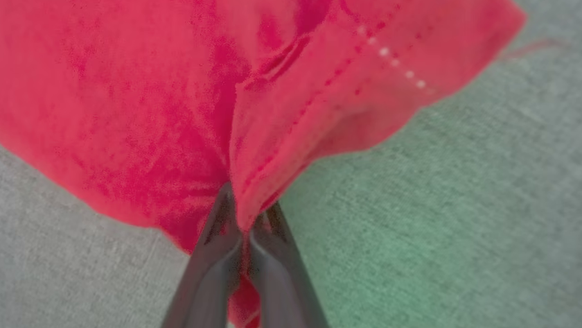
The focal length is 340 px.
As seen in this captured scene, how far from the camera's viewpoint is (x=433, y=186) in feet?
0.32

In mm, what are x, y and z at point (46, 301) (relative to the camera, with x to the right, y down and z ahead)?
(-87, 50, 115)

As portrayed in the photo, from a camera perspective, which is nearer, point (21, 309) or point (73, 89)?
point (73, 89)

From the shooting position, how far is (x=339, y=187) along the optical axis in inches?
3.88

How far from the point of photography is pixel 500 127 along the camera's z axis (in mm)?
94

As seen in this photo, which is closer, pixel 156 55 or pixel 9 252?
pixel 156 55

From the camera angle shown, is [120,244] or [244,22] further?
[120,244]

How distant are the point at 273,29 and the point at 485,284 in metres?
0.09

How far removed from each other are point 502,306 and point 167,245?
0.10 m

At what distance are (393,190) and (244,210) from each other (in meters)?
0.04

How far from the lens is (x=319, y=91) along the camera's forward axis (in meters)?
0.08

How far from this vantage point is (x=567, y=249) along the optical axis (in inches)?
4.04

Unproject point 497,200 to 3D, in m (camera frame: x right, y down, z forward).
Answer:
(0.053, 0.009, 0.099)

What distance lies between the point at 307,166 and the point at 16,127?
0.293 feet

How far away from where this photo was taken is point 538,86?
3.64 inches

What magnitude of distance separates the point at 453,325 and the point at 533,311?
0.02 m

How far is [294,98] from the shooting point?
8.3 centimetres

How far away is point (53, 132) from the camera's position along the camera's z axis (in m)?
0.09

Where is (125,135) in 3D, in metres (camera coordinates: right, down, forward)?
(-0.047, -0.008, 0.092)

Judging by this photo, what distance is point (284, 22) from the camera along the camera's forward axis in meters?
0.08
